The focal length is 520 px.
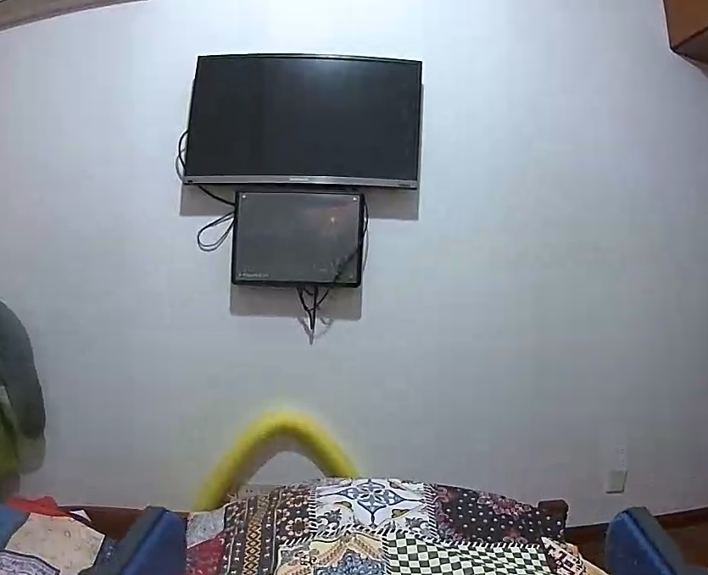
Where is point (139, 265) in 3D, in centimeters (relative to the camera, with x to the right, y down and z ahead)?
(-69.8, -8.9, 160.1)

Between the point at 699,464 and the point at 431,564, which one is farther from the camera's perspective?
the point at 699,464

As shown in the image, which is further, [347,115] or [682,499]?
[682,499]

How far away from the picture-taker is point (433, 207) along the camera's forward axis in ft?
5.459

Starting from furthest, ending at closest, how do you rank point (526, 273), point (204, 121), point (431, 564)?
1. point (526, 273)
2. point (204, 121)
3. point (431, 564)

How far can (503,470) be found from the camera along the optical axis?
169.3cm

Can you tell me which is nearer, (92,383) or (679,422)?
(92,383)

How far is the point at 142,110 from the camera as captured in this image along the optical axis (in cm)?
159.7

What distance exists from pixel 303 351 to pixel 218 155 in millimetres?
675

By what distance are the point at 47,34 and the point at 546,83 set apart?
73.34 inches

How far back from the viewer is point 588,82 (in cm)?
169.7

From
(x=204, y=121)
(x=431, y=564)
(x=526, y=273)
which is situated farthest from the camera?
(x=526, y=273)

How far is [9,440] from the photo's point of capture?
1458 mm

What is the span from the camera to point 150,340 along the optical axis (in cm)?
160.3

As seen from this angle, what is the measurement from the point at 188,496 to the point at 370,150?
4.205 ft

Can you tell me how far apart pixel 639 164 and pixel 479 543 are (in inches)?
62.11

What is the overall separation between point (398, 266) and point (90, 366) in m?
1.078

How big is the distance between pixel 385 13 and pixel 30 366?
168.0 centimetres

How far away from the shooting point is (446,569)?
0.648 m

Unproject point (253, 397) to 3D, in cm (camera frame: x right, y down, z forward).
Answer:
(-32.5, 34.7, 162.9)

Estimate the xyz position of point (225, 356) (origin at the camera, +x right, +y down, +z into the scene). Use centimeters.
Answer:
(-41.1, 21.4, 162.4)

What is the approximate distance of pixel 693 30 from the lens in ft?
5.080

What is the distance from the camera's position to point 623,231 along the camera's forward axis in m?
1.709
